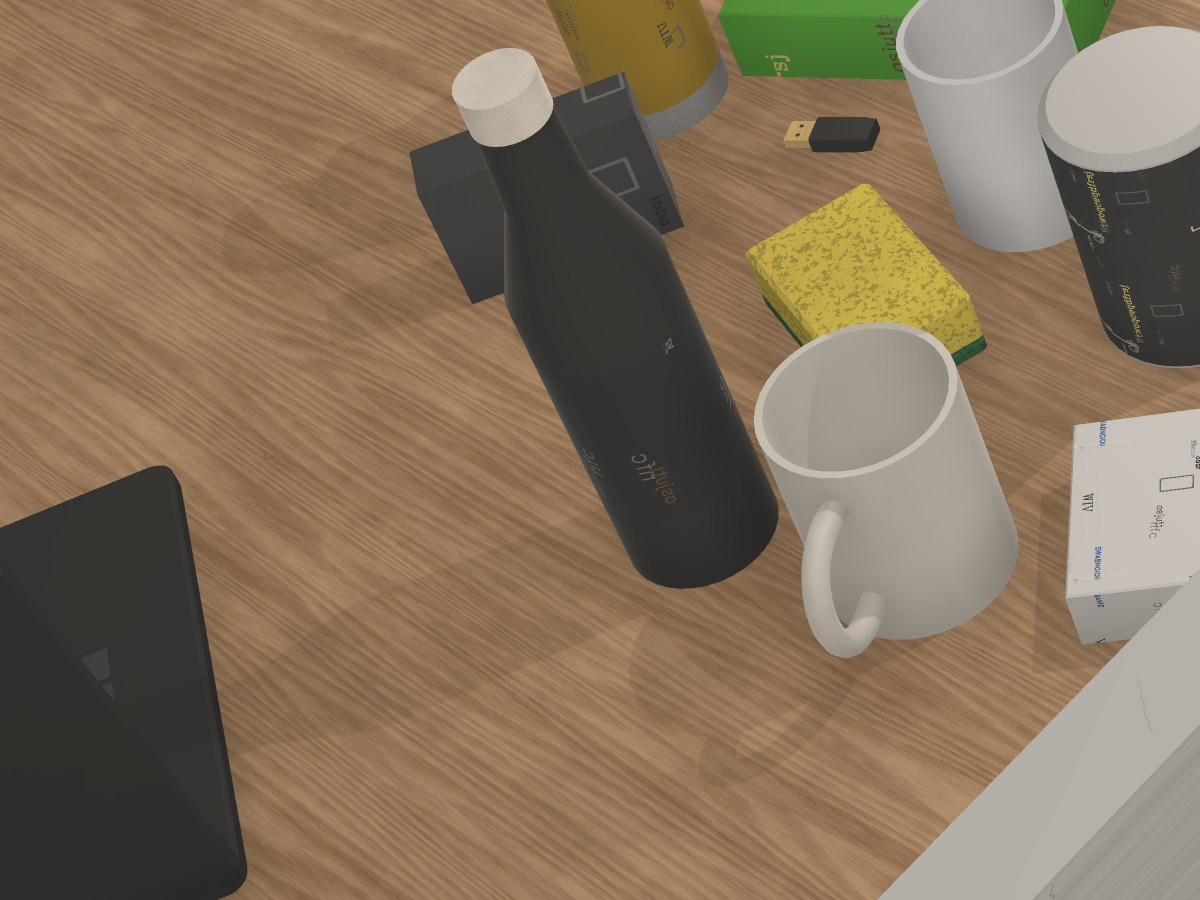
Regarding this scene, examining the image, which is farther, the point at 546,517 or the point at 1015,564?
the point at 546,517

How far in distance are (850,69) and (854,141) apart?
0.154 feet

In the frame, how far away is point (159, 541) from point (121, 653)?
0.057 meters

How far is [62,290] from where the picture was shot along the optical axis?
1.542 meters

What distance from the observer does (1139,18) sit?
1428 millimetres

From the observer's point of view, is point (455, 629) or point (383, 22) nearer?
point (455, 629)

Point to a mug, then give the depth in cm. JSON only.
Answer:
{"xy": [899, 512], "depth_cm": 119.4}

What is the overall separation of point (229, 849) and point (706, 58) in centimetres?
41.6

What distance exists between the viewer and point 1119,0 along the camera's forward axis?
144.0cm

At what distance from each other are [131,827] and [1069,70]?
429 millimetres

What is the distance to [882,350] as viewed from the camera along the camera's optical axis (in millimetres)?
1233

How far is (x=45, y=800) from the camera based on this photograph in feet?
3.905

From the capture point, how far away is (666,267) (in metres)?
1.210

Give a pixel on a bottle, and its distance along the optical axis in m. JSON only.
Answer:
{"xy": [616, 341], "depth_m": 1.203}

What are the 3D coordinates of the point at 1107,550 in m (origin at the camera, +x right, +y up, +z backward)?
(0.176, -0.035, -1.202)

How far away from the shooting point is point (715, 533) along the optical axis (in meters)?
1.274

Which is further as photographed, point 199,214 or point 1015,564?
point 199,214

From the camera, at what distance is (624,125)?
1392 mm

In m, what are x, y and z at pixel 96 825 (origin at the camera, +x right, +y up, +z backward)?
(-0.175, -0.131, -1.209)
